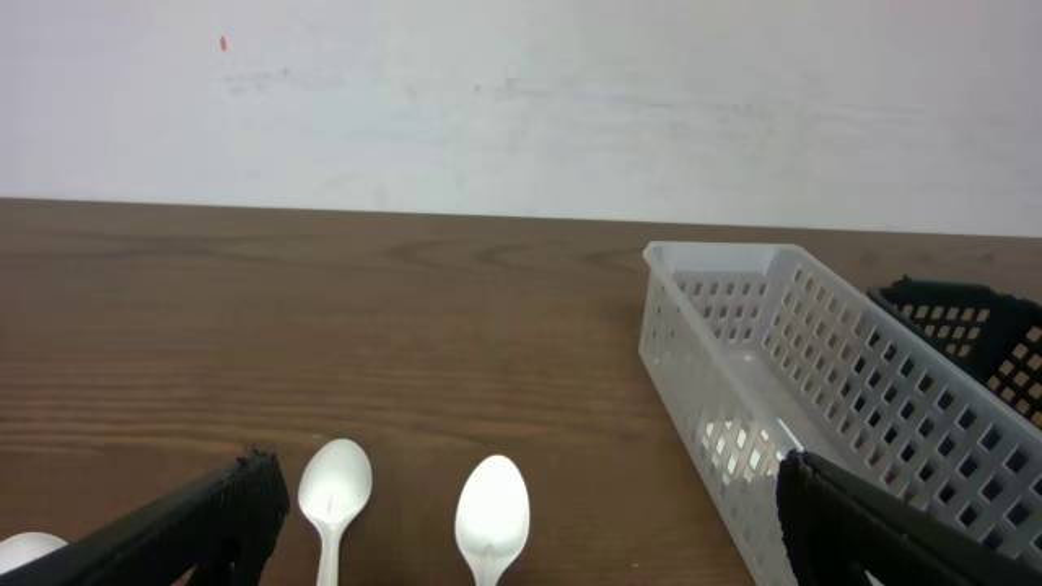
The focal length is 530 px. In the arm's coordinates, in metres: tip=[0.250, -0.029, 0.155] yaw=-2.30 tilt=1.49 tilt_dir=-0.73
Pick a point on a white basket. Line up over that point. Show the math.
White basket: at (783, 391)
Where the gripper would land: below the image
Gap right in the image: about 0.212 m
Gap up in the image: about 0.239 m
Image right, in the arm's axes = (cos(yaw), sin(yaw)) = (cos(-2.30), sin(-2.30)) = (-0.666, -0.746)
Image up, in the arm's axes = (-sin(yaw), cos(yaw)) = (0.746, -0.666)
Move = gap right * image right + gap up * image up = 0.212 * (-0.666, -0.746) + 0.239 * (0.746, -0.666) = (0.037, -0.317) m
Target = tip + move = (0.250, -0.029) + (0.037, -0.317) = (0.287, -0.346) m
Distance to move = sqrt(0.037^2 + (-0.317)^2) = 0.319 m
Lined up before moving (within 0.02 m)? 0.319 >= 0.02, so no
